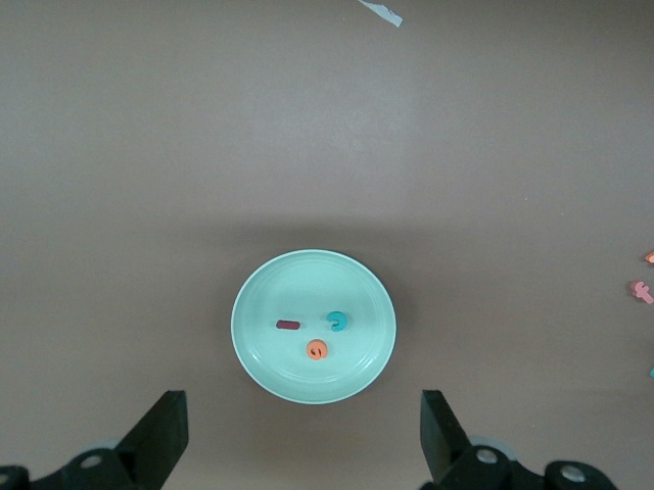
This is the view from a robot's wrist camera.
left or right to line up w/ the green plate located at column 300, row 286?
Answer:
Left.
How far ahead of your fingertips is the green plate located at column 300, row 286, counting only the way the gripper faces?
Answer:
Roughly 32.1 centimetres.
